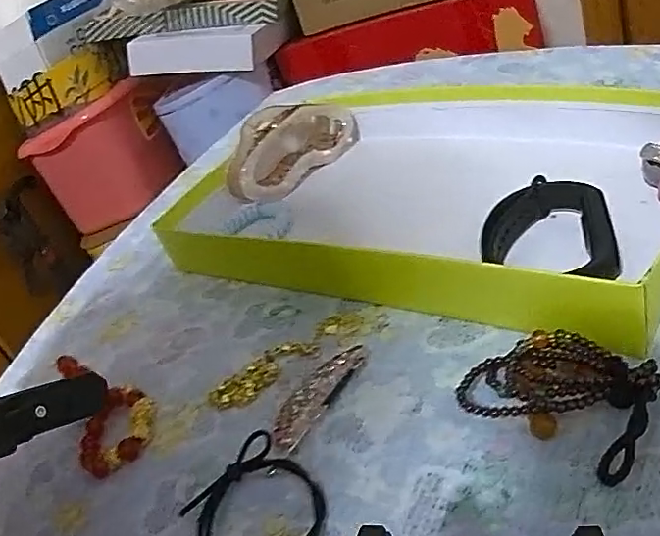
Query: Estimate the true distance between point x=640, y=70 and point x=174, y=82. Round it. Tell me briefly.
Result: Estimated: 75 cm.
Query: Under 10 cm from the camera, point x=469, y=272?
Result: no
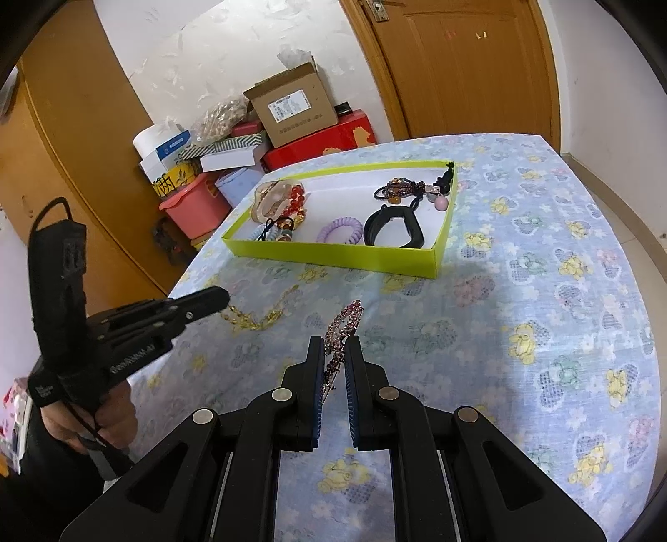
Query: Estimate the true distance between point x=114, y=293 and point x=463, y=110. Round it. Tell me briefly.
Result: Estimated: 145 cm.
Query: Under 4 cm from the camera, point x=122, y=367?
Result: no
